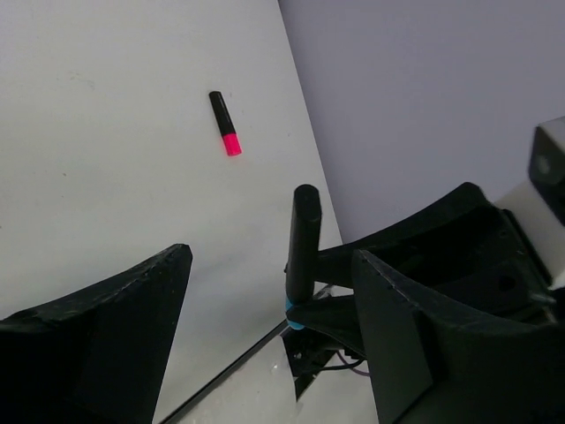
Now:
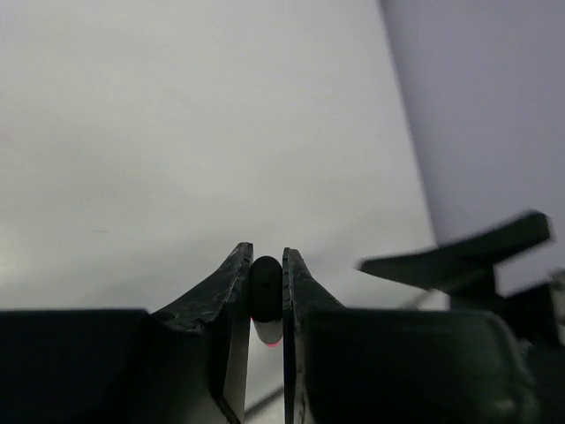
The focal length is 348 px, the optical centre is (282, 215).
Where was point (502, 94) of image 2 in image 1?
[396, 104]
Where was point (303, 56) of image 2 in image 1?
[221, 56]
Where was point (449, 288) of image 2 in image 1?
moved
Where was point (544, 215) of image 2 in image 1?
moved
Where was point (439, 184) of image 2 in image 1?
[347, 183]
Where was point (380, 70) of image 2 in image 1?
[292, 77]
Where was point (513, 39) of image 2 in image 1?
[402, 58]
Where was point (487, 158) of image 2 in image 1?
[386, 160]
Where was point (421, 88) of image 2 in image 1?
[328, 96]
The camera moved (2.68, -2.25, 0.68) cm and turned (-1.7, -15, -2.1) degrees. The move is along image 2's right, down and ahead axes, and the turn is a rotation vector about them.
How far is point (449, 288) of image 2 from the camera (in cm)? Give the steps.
Same point in image 1: it moved, so can't triangulate
Depth by eye ≈ 25.8 cm
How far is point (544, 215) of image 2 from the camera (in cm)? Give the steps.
Same point in image 1: it moved, so can't triangulate
Depth by eye ≈ 20.0 cm
